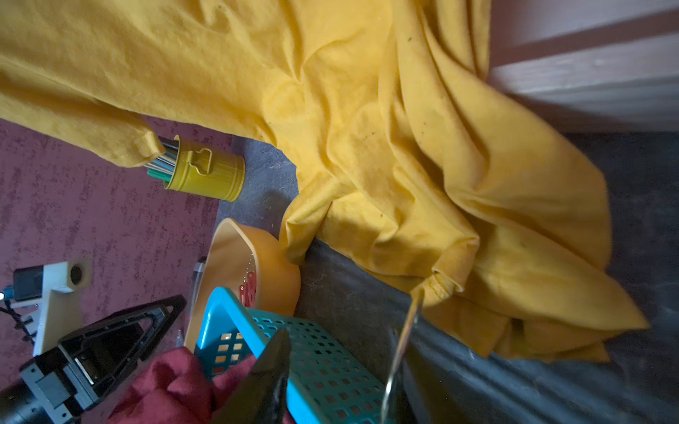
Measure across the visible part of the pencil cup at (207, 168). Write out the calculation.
Real span ≈ 8.5 cm
Edge pixels: (201, 195), (212, 148)
Span in the image = √((212 − 201)² + (195 − 148)²) = 48 px
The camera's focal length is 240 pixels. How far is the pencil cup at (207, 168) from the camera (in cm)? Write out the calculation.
Depth = focal length × real span / span in the image = 240 × 8.5 / 48 = 42.5 cm
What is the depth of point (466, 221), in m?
0.146
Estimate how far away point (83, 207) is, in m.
0.464
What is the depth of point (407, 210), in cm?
19.0
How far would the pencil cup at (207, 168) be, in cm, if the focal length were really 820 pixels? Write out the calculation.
Depth = focal length × real span / span in the image = 820 × 8.5 / 48 = 145.2 cm
